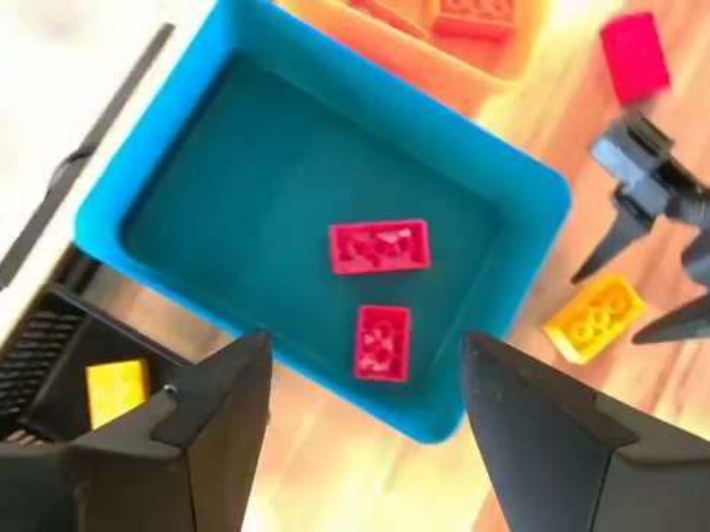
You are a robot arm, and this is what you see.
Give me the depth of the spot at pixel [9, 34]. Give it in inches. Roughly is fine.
47
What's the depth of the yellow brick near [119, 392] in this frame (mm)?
298
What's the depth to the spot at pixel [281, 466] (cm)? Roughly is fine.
33
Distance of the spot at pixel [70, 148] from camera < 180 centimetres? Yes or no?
yes
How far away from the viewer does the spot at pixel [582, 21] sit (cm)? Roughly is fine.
40
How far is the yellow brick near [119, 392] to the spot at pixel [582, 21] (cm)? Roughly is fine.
45
